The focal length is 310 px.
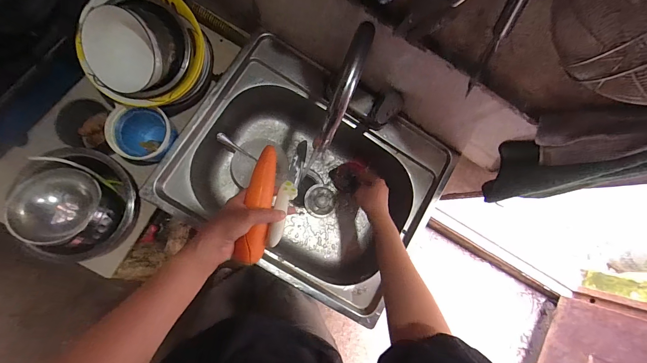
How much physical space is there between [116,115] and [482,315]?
1.740 m

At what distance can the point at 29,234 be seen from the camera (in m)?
0.499

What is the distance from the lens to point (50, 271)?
3.646 ft

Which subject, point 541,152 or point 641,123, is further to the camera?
point 541,152

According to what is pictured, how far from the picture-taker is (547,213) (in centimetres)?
176.2

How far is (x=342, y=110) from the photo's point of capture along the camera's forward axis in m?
0.371

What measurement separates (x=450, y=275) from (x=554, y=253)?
27.50 inches

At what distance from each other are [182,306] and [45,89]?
0.485 metres

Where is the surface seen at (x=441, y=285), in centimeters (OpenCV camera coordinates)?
(60.3, 53.3, 157.1)

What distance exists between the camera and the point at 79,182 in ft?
1.784

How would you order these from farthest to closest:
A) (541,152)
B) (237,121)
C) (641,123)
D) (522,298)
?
(522,298) → (237,121) → (541,152) → (641,123)

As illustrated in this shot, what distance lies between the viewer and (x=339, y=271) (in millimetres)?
760

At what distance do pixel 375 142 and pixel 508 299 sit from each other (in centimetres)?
135.7

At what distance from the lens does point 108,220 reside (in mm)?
540

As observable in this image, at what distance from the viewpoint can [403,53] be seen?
0.496m

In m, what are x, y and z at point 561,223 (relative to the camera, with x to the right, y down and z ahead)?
(1.327, 0.232, 1.720)

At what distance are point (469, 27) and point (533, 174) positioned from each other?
11.15 inches

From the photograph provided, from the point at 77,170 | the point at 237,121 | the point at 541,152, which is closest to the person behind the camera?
the point at 541,152

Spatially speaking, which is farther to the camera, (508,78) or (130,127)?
(130,127)

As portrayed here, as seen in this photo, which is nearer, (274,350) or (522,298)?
(274,350)

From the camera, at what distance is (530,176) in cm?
53.4

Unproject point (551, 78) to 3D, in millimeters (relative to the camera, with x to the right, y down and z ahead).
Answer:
(304, -138, 412)

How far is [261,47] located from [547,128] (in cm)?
53.3
